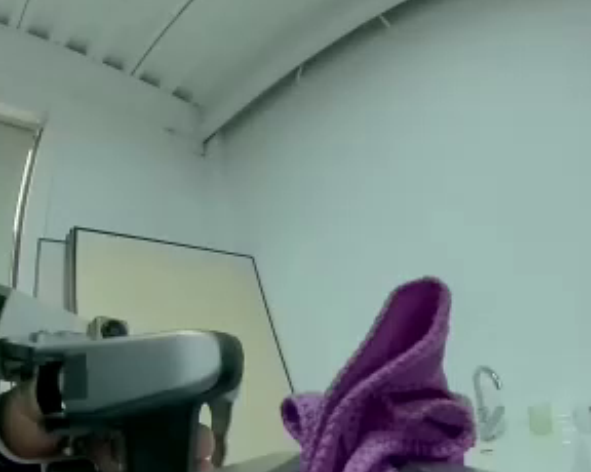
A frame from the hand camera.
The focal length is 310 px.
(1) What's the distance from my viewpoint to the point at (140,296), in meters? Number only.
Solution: 1.24
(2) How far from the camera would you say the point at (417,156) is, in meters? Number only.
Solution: 1.23
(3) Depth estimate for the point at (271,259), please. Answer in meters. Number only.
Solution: 1.69
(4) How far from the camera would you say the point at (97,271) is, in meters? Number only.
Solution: 1.18
